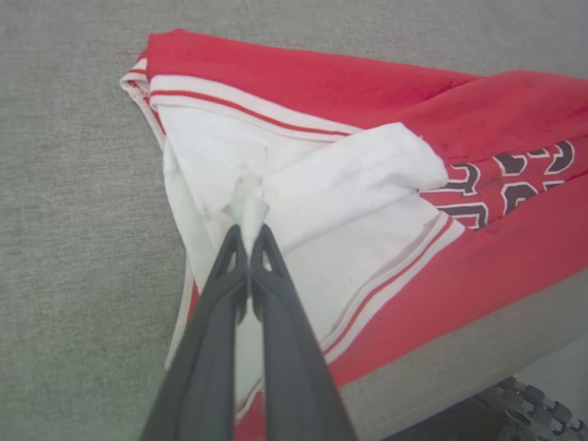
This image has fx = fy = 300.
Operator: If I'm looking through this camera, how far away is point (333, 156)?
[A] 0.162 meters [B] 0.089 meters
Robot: A
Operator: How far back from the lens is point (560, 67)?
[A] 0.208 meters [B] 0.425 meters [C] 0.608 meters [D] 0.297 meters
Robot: D
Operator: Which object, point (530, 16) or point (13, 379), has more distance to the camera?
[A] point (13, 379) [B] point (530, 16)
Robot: B
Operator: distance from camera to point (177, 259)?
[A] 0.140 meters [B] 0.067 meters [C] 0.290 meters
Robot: A
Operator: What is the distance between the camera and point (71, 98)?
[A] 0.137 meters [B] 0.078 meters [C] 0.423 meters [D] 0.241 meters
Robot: A
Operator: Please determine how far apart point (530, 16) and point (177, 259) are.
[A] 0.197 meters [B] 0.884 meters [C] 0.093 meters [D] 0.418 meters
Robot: D
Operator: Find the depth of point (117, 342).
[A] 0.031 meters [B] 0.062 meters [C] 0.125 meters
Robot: C
